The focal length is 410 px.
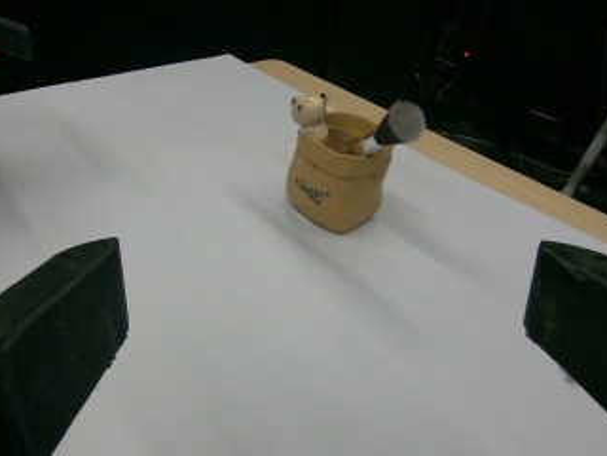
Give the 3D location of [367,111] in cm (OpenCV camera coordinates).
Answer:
(9.2, -17.0, 60.3)

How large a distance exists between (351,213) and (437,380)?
141 mm

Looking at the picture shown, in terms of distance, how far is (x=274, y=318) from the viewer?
280 millimetres

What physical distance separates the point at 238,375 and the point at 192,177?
0.712 feet

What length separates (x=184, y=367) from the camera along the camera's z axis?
0.24m

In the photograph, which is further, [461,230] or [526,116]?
[526,116]

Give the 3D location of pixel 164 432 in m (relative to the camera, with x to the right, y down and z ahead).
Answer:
(-0.074, 0.109, 0.215)

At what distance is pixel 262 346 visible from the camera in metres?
0.26

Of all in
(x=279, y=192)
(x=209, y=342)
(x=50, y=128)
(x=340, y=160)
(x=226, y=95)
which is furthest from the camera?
(x=226, y=95)

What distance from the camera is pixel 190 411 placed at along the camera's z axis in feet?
0.74

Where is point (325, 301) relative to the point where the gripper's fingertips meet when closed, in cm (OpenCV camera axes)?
(1.1, 4.4, 18.4)

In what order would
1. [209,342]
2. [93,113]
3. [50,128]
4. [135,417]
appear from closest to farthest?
[135,417] < [209,342] < [50,128] < [93,113]

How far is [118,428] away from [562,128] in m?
2.12

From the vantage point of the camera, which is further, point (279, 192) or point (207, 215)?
point (279, 192)

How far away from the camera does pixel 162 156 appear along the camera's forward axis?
42.0cm

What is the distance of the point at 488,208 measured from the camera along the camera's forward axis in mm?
404

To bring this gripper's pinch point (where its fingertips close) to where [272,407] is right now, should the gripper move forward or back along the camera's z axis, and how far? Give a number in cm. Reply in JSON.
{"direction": "forward", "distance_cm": 12.0}

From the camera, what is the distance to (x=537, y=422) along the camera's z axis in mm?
242

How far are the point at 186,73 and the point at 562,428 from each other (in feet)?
1.92

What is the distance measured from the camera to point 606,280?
0.07 meters

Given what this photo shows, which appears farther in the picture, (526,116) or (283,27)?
(526,116)

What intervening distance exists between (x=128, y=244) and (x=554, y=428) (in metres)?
0.31

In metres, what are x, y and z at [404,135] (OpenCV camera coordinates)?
(0.064, -0.059, 0.264)

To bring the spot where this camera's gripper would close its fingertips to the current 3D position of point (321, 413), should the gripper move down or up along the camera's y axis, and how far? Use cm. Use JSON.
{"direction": "down", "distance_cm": 9.6}

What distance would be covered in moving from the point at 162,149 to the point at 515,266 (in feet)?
1.17

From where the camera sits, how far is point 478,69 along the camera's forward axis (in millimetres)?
1894

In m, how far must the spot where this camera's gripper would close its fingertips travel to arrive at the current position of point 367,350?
0.17
